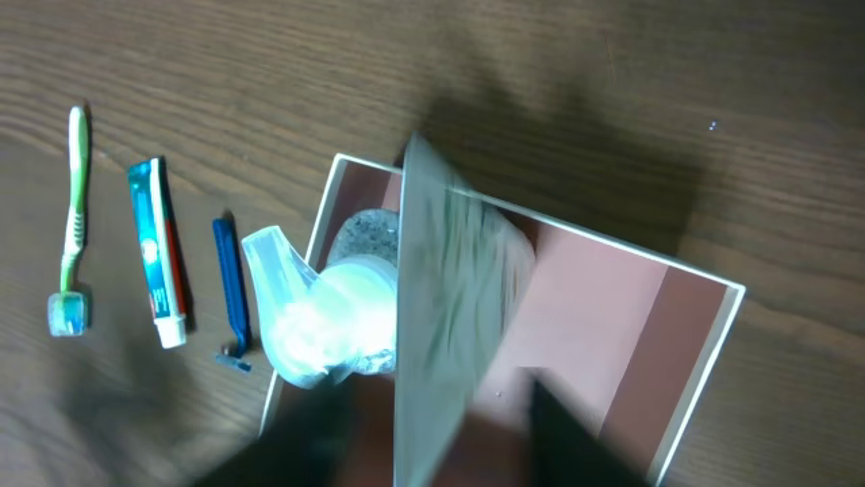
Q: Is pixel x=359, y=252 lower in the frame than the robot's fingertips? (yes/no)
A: No.
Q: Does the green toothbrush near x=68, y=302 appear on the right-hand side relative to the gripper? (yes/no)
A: no
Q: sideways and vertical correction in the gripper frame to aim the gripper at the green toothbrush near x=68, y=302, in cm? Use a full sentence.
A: It's 30.5 cm left and 12.7 cm down in the gripper's frame.
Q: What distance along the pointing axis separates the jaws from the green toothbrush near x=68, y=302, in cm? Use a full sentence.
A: Depth-wise, along the approach, the green toothbrush near x=68, y=302 lies in front of the fingers by 23.7 cm.
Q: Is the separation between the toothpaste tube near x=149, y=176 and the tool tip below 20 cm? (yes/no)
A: no
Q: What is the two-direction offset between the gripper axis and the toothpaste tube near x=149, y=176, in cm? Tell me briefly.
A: Shift 21.9 cm left and 2.3 cm down.
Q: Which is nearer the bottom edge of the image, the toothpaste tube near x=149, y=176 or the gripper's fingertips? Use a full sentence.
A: The gripper's fingertips are nearer the bottom of the image than the toothpaste tube near x=149, y=176.
